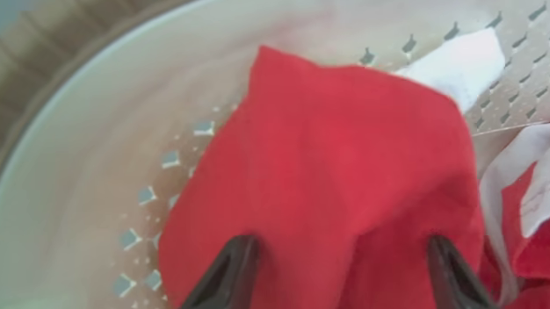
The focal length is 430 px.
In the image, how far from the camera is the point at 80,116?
0.10 m

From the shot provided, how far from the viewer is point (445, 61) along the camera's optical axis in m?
0.12

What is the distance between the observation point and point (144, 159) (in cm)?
12.2

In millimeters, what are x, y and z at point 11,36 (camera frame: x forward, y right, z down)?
(81, -43, -19)

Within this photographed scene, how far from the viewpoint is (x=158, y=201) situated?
13.3 cm

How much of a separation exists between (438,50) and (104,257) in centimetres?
11.2

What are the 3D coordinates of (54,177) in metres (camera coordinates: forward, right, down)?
(0.102, -0.048, 0.006)

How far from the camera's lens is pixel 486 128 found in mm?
168

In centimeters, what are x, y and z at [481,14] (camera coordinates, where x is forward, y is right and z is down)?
(11.9, 5.8, -3.9)

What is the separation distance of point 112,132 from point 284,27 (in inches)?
1.86

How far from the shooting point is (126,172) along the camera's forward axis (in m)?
0.12

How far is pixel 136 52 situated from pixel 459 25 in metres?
0.09

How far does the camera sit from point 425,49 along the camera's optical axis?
0.13 metres

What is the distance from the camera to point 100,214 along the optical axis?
0.12 m

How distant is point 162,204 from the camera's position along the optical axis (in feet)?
0.44
